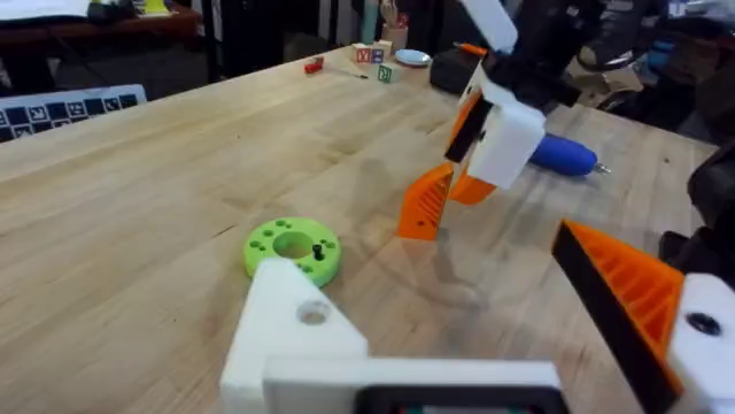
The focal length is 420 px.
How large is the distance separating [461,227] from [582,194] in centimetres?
21.2

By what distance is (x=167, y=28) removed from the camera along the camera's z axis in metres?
1.385

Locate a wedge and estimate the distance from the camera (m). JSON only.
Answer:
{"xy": [427, 201], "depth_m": 0.419}

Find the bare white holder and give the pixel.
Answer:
(292, 334)

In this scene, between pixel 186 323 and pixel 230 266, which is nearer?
pixel 186 323

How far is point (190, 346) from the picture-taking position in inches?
12.35

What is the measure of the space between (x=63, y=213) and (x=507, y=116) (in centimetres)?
42.2

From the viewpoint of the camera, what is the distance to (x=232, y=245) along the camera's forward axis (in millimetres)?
407

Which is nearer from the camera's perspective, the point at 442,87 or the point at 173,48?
the point at 442,87

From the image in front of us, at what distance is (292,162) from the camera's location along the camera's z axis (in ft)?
1.781

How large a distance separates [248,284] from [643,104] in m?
1.714

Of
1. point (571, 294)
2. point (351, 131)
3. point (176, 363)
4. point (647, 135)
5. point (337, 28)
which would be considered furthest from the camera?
point (337, 28)

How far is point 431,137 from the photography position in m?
0.652

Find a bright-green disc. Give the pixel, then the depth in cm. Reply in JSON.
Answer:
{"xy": [292, 250], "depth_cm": 40.4}

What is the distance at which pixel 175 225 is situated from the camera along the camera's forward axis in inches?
16.49

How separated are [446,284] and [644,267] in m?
0.272

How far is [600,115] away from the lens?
2.707 feet

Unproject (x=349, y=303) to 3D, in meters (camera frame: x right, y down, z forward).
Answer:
(-0.013, 0.080, 0.366)

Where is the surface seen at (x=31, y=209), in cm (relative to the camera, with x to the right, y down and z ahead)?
(-32.8, -0.1, 41.3)

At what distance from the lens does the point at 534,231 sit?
484mm
